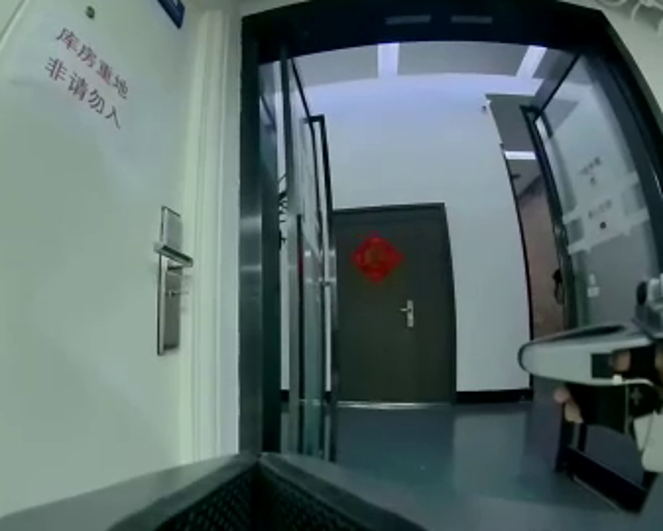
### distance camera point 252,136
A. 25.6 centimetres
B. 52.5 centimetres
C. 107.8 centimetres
C. 107.8 centimetres

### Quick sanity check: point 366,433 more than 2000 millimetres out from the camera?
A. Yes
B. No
A. Yes

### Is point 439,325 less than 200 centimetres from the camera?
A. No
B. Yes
A. No

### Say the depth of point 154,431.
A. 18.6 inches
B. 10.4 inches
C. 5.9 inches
A. 18.6 inches

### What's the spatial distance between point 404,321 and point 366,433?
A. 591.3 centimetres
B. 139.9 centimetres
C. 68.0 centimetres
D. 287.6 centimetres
B. 139.9 centimetres

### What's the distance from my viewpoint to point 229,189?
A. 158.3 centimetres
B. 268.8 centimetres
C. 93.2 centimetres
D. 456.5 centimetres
C. 93.2 centimetres

